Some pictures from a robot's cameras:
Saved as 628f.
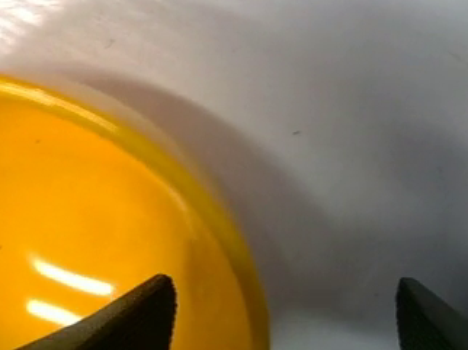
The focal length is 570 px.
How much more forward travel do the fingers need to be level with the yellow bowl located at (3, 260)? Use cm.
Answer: around 0.9 centimetres
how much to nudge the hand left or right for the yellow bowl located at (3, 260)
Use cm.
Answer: left by 7.9 centimetres
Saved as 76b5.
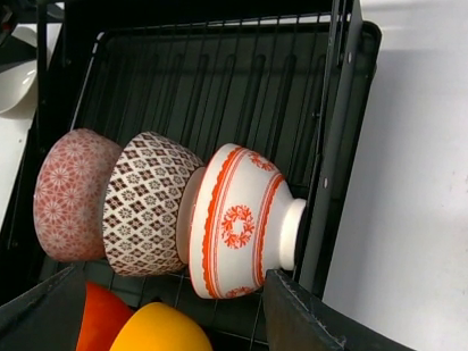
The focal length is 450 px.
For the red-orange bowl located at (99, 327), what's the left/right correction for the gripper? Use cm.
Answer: left by 6.0 centimetres
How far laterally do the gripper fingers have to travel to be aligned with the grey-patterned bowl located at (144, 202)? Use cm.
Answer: left by 2.5 centimetres
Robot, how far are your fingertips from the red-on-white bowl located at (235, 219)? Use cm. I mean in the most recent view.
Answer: around 13.3 centimetres
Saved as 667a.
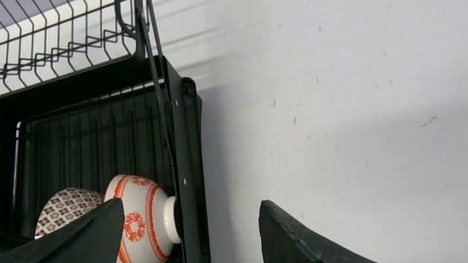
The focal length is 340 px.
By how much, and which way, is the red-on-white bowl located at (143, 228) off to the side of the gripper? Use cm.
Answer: left by 5.0 centimetres
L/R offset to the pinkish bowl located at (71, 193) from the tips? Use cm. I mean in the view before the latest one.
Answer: left by 8.3 centimetres
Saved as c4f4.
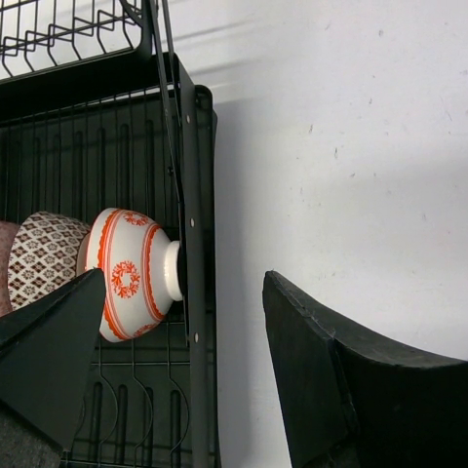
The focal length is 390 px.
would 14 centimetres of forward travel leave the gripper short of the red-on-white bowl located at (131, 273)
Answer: no
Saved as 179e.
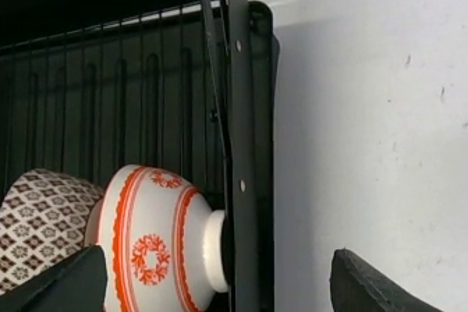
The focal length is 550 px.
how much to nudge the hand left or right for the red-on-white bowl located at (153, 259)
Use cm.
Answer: left by 3.8 centimetres
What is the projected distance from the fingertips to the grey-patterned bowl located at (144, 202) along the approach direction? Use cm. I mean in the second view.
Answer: around 12.3 centimetres
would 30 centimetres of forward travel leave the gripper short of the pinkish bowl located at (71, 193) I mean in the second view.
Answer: no
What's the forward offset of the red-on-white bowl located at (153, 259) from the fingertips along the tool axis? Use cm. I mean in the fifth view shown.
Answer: around 8.0 centimetres
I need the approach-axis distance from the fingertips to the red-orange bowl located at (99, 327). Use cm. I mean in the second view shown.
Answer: around 6.9 centimetres
